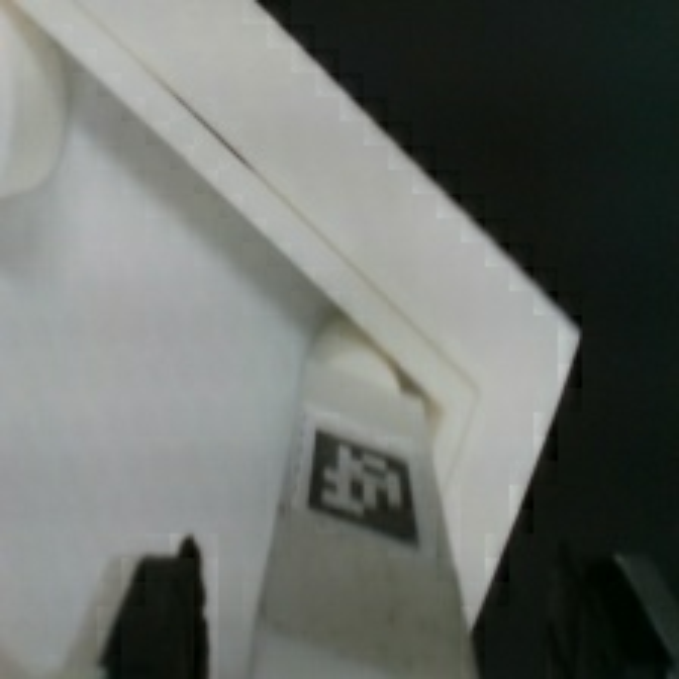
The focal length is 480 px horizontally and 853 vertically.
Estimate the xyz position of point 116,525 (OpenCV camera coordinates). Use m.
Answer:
(-0.076, 0.036, 0.161)

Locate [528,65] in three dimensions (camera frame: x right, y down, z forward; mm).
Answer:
(56, -46, 146)

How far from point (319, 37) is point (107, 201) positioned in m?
0.071

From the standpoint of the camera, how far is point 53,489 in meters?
0.159

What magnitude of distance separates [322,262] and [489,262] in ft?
0.143

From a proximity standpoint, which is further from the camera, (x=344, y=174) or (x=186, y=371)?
(x=186, y=371)

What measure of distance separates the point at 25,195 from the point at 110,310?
1.22 inches

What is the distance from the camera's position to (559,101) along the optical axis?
14.8cm

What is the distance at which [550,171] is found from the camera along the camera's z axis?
0.495 feet

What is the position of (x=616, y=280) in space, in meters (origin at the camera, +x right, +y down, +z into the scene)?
(0.088, -0.010, 0.156)

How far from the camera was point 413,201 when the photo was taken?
122 mm

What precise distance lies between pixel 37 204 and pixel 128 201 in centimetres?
2.8

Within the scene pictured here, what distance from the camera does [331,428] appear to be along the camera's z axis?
103 millimetres

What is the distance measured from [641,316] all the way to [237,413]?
134 mm

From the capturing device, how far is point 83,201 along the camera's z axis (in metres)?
0.147

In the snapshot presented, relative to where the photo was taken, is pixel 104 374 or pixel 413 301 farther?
pixel 104 374

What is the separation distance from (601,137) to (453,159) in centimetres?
4.6

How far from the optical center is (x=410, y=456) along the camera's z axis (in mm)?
103

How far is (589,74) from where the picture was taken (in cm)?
14.7

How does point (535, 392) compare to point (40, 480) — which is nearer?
point (535, 392)

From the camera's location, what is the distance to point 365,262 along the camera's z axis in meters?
0.124
